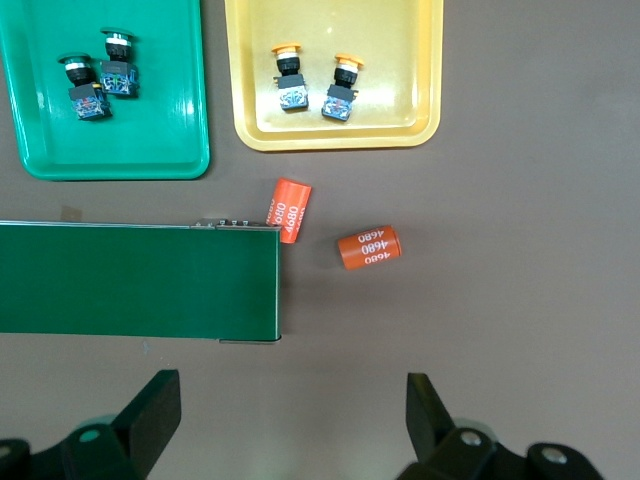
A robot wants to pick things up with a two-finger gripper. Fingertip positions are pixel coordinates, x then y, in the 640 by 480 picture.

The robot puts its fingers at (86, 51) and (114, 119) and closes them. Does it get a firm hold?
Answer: Yes

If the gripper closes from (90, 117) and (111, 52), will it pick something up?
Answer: No

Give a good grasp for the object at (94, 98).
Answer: [[93, 42], [121, 109]]

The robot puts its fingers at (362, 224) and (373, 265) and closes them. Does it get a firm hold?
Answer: Yes

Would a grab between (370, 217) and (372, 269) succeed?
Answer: Yes

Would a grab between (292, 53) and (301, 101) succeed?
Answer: No

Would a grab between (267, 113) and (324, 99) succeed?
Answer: No

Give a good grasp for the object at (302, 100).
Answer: [[271, 81], [311, 75]]

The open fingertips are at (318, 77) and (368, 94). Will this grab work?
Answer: Yes

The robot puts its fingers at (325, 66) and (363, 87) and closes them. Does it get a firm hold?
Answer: Yes

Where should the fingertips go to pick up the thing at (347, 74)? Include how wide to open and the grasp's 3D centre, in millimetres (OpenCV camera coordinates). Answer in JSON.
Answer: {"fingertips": [[322, 84], [361, 95]], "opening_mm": 53, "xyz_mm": [25, -199, 508]}

